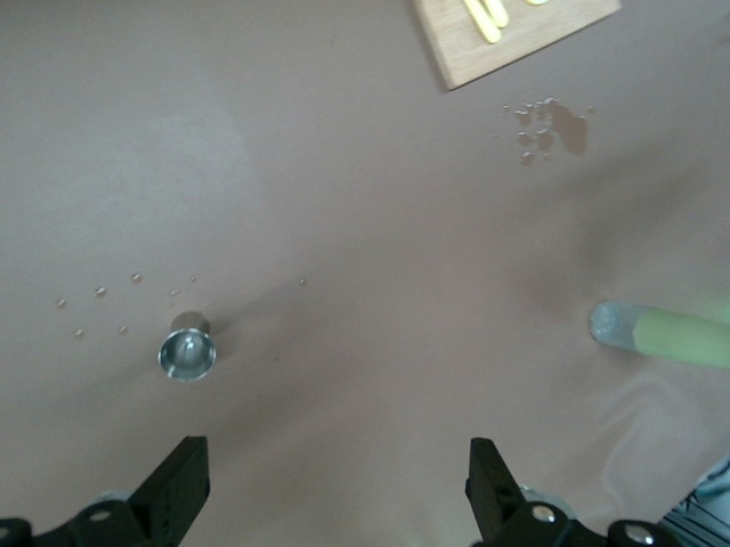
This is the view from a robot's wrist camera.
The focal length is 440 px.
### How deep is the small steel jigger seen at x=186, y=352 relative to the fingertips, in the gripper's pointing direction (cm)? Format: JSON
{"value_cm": 31.1}

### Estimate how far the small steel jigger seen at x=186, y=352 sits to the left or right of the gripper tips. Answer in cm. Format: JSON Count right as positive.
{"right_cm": -18.9}

